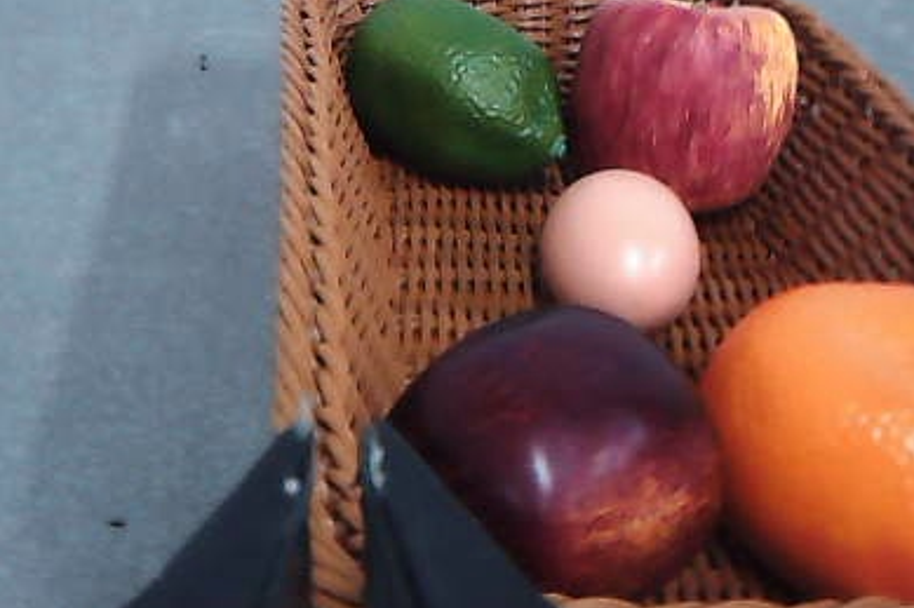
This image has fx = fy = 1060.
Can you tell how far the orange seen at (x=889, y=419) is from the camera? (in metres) 0.209 metres
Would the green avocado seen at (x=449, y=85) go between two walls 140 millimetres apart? Yep
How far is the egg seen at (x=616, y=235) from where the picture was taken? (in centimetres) 29.1 centimetres
